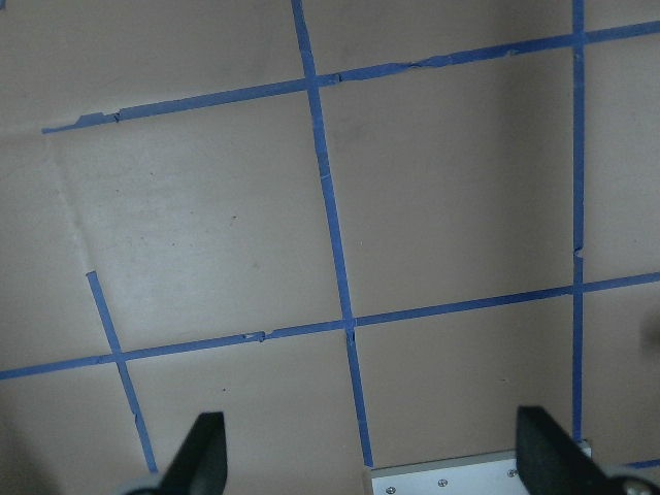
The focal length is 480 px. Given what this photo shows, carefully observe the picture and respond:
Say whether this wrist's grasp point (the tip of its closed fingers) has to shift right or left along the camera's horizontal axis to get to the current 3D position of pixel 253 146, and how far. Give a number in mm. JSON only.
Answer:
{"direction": "left", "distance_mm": 85}

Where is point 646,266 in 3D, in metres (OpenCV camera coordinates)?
(0.321, 0.019, 0.489)

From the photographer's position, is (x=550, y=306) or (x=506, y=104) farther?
(x=550, y=306)

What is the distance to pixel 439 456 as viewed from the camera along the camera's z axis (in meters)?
0.557

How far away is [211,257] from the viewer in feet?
1.571

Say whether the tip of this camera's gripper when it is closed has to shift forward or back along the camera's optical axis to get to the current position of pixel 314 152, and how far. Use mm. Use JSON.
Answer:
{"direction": "forward", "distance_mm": 289}

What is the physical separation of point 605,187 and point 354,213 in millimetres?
245

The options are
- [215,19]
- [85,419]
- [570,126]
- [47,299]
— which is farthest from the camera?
[85,419]

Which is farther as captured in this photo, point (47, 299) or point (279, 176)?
point (47, 299)

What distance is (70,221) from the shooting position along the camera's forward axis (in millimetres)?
465

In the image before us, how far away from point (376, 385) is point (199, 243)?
243 millimetres

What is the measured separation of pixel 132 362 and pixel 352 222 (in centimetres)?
28.0

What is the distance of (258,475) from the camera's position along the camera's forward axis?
562 millimetres

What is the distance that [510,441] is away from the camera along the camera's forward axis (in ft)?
1.811

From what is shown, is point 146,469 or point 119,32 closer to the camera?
point 119,32

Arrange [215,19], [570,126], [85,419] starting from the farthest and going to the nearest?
[85,419] > [570,126] > [215,19]

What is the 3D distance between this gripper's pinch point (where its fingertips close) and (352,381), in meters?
0.375

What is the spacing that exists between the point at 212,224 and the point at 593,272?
387mm

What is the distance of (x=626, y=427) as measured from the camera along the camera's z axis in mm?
549

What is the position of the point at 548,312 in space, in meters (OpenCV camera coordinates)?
(0.226, 0.069, 0.503)

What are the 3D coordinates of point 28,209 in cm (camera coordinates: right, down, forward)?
(-29.3, -3.6, 46.1)

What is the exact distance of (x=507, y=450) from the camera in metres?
0.555

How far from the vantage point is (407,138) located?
446 millimetres

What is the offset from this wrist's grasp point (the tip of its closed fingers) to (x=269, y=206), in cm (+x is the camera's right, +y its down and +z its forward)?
(-7.2, -9.7, 30.4)

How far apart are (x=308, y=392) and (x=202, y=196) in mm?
240

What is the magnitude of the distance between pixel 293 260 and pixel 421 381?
0.196 metres

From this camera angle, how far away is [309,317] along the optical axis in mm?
500
